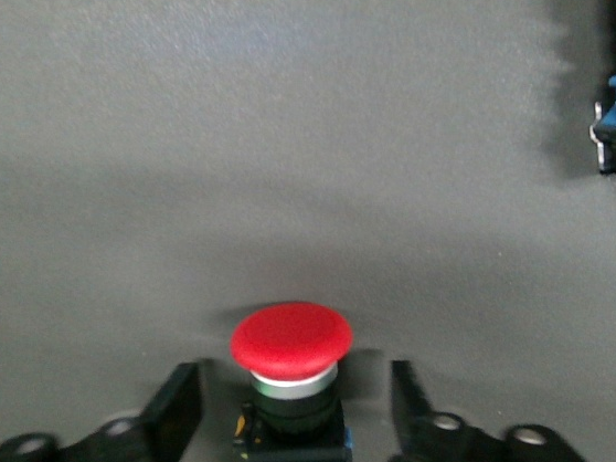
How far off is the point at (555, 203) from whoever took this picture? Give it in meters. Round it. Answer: I'd estimate 0.15 m.
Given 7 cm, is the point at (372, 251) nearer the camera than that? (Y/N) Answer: N
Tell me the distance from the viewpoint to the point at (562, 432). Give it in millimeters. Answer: The point at (562, 432) sits about 165 mm away.
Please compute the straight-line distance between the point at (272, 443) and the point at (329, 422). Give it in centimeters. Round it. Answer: It comes to 2 cm.
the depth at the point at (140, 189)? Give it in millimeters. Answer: Somewhere near 147 mm.
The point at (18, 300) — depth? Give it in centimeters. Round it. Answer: 16 cm from the camera.
